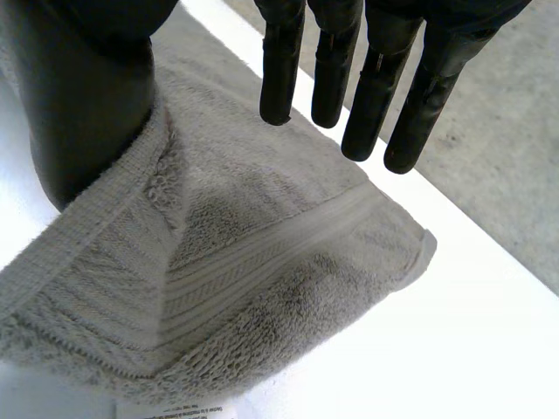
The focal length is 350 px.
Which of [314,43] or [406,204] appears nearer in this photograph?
[406,204]

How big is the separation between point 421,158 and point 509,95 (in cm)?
15.5

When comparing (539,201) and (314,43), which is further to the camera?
(314,43)

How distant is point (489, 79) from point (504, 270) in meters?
0.288

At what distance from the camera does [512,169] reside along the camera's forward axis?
53.2 centimetres

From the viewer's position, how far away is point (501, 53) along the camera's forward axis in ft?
1.666

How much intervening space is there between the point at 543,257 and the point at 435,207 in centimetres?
19.2

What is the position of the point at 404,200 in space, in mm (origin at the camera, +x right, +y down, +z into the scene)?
(186, -9, 499)

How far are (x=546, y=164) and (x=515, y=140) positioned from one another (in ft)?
0.181

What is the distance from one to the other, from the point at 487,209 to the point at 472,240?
0.090 m

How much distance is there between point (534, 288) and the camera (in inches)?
19.79

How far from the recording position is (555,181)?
1.660ft

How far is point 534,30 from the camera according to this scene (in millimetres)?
483

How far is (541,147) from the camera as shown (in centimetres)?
50.7

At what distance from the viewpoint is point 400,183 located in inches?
20.64

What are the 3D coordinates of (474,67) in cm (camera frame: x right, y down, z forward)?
(30.8, -21.6, 52.9)

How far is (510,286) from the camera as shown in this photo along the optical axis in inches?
18.55

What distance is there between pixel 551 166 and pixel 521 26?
0.679 feet

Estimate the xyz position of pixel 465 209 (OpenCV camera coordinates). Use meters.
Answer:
(0.321, 0.004, 0.579)

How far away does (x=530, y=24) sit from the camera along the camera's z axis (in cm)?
48.3
